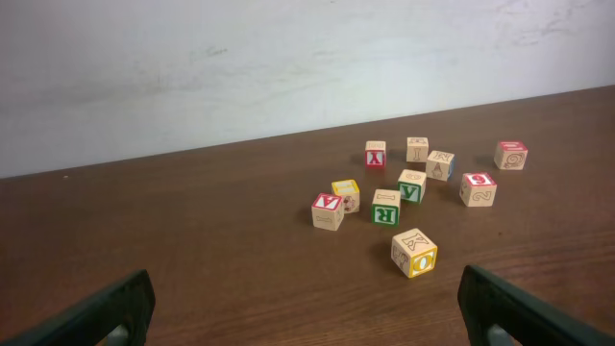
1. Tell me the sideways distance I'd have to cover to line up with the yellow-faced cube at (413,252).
Maybe 9.8 centimeters to the right.
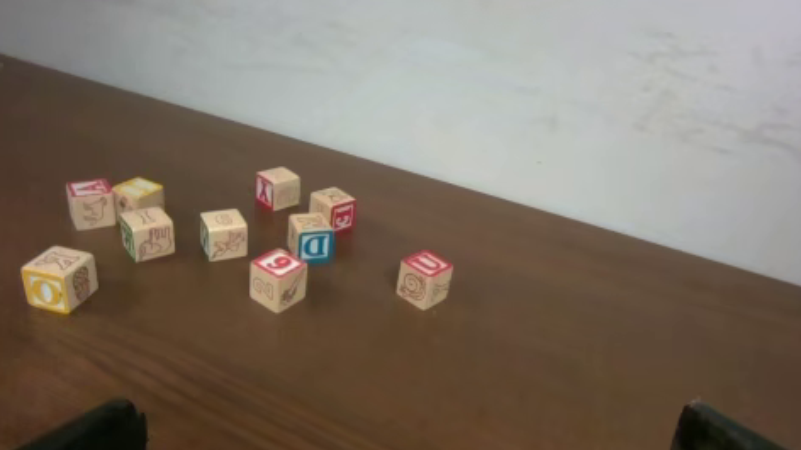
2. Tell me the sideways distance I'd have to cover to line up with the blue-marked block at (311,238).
Maybe 7.9 centimeters to the left.
